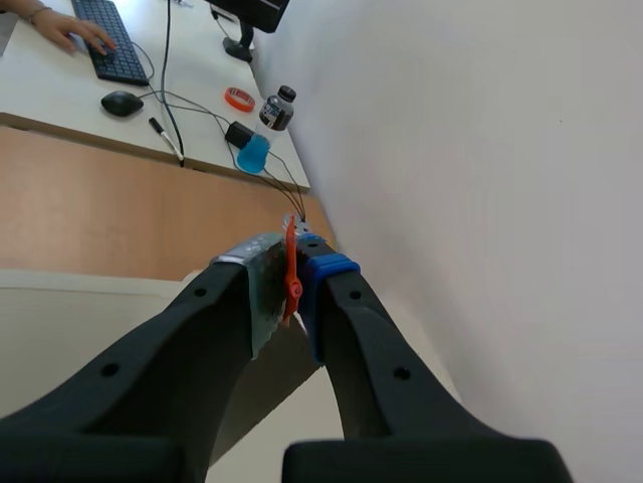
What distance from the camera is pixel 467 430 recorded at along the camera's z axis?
0.06 meters

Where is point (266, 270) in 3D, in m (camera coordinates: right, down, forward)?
(-0.017, 0.009, 0.112)

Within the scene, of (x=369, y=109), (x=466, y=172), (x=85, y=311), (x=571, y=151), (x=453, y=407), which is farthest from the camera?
(x=369, y=109)

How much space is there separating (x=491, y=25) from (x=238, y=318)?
0.75 m

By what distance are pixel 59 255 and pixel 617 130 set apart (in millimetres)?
812

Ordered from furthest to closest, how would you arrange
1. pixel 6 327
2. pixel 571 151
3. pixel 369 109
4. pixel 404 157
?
1. pixel 369 109
2. pixel 404 157
3. pixel 571 151
4. pixel 6 327

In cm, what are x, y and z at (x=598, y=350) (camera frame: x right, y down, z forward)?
(35.4, 14.6, 50.8)

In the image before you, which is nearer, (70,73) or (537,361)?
(537,361)

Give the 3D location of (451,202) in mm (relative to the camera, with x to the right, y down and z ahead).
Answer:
(224, -66, 713)

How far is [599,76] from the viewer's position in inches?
20.71

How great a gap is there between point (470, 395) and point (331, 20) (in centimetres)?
98.7

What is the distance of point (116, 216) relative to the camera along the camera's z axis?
692 mm

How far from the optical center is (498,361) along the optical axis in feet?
2.03

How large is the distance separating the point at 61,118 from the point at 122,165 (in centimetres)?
13.8

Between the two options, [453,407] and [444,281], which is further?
[444,281]

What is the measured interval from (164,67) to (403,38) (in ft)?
2.12

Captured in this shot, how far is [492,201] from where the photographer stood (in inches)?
25.44

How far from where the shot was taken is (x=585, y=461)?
50.8 centimetres

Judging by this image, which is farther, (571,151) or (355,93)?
(355,93)

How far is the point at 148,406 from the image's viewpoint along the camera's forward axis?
64 millimetres

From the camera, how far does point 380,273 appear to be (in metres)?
0.85

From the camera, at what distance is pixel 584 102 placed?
0.54 metres

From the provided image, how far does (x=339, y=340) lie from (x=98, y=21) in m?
1.25
